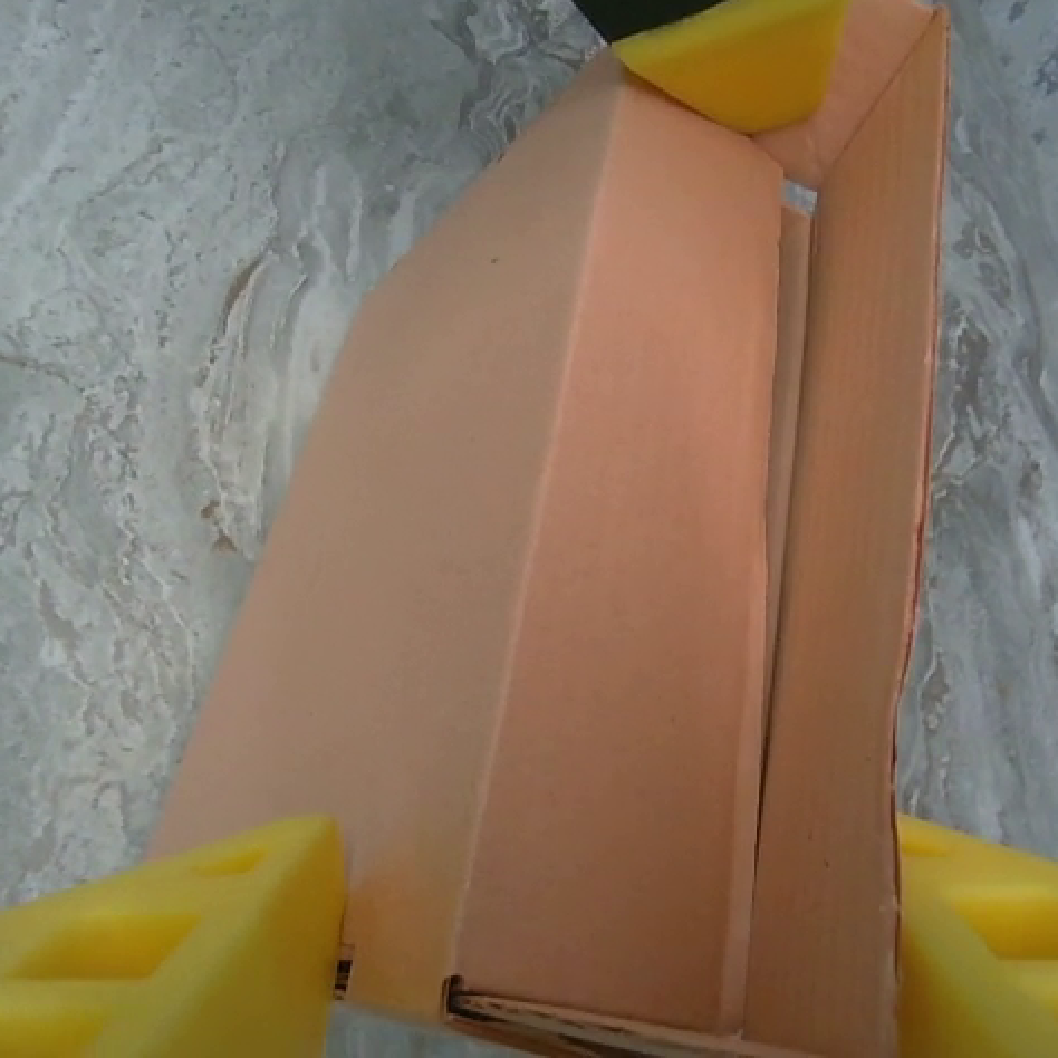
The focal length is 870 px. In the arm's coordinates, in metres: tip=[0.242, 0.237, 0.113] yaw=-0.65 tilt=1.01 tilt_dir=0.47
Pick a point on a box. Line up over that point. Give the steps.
Box: at (574, 623)
Going straight down, the gripper lands at: (570, 853)
Gap right in the image ≈ -0.001 m
Gap up in the image ≈ 0.024 m
Image right, in the arm's axes = (cos(yaw), sin(yaw)) = (cos(-0.65), sin(-0.65)) = (0.796, -0.605)
Image up, in the arm's axes = (-sin(yaw), cos(yaw)) = (0.605, 0.796)
Move = gap right × image right + gap up × image up = -0.001 × (0.796, -0.605) + 0.024 × (0.605, 0.796) = (0.014, 0.020) m
Goal = tip + move = (0.242, 0.237) + (0.014, 0.020) = (0.256, 0.257) m
Length of the move = √(0.014² + 0.020²) = 0.024 m
Lined up before the move (within 0.02 m)? 0.024 ≥ 0.02, so no
